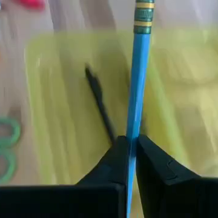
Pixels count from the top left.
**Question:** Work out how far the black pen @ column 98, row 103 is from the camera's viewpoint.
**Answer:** About 24.8 centimetres.

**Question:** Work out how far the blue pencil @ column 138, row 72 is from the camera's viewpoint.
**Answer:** About 8.6 centimetres.

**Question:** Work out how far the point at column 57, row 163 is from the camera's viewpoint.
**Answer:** About 22.4 centimetres.

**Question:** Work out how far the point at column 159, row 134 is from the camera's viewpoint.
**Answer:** About 23.2 centimetres.

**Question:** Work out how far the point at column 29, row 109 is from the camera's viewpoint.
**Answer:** About 23.9 centimetres.

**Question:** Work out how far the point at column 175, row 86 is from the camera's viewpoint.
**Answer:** About 26.7 centimetres.

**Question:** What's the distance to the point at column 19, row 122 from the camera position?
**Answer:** About 23.3 centimetres.

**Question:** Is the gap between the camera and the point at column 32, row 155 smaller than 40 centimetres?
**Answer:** Yes.

